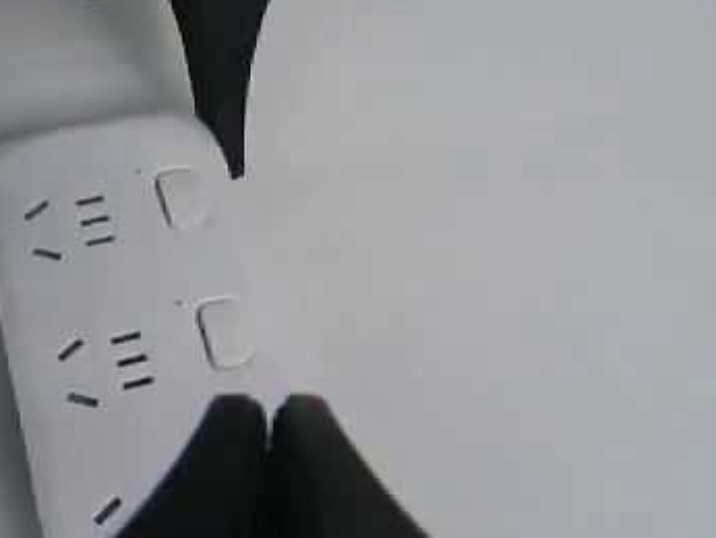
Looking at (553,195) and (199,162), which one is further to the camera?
(553,195)

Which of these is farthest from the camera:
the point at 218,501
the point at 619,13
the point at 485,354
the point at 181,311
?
the point at 619,13

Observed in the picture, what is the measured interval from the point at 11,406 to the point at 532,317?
16.0 centimetres

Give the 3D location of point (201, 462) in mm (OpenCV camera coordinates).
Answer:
(-15, 18, 97)

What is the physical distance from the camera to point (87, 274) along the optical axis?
263mm

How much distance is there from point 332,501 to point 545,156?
27.7 cm

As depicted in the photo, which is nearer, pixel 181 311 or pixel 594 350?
pixel 181 311

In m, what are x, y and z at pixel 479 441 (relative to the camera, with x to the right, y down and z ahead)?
(0.035, 0.050, 0.306)

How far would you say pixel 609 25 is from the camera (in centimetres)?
38.2

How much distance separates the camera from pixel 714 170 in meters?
0.365

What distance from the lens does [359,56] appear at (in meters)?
0.353

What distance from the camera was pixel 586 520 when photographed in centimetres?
30.4

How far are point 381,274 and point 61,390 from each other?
11.2cm

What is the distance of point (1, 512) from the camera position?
0.264 metres

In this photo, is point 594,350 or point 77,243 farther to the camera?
point 594,350

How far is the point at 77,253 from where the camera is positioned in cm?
26.5

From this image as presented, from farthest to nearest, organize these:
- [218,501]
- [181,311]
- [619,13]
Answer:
[619,13]
[181,311]
[218,501]

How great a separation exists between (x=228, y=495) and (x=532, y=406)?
0.233 m

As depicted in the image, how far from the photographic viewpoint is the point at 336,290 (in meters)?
0.315

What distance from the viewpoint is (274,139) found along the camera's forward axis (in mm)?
332

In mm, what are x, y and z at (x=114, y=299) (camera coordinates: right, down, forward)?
(-63, 8, 262)

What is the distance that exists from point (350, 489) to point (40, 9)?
0.280m

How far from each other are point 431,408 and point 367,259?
5.0 cm
